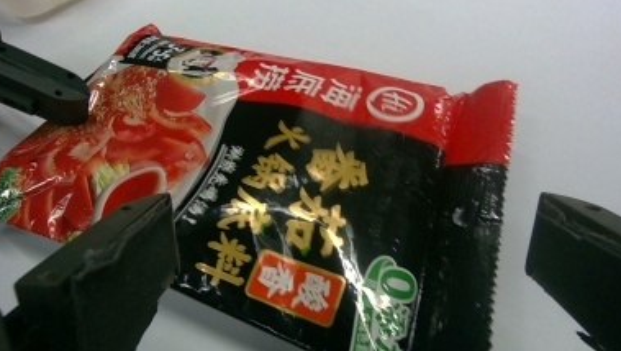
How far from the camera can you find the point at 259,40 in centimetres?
26.0

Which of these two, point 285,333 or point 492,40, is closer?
point 285,333

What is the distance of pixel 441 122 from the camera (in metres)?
0.17

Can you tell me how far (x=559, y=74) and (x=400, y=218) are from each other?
0.585 ft

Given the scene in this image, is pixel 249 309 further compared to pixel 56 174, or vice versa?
pixel 56 174

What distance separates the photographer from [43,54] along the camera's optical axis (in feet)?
0.85

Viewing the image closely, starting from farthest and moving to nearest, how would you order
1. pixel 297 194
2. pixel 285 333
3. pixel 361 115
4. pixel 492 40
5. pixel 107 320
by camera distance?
pixel 492 40, pixel 361 115, pixel 297 194, pixel 285 333, pixel 107 320

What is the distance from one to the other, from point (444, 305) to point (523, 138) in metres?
0.13

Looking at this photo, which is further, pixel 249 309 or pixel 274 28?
pixel 274 28

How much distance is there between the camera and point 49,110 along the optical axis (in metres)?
0.17

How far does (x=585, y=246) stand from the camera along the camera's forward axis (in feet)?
0.23

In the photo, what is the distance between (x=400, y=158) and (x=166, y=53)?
0.467ft

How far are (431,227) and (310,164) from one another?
54 millimetres

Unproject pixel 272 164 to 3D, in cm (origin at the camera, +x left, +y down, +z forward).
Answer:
(1.5, -0.4, 14.7)

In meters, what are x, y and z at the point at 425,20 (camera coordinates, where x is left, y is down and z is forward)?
(-0.086, -0.116, 0.266)

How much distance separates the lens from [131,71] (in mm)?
194

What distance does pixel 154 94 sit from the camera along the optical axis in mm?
181

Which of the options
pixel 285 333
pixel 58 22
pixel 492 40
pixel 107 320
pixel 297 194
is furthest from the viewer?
pixel 58 22

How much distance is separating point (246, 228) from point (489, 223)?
0.09m

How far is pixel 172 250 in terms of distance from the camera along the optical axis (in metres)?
0.09

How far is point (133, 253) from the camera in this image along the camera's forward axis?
0.07 m

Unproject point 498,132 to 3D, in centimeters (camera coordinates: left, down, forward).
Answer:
(-8.5, -1.9, 15.7)

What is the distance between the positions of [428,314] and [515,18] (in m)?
0.25
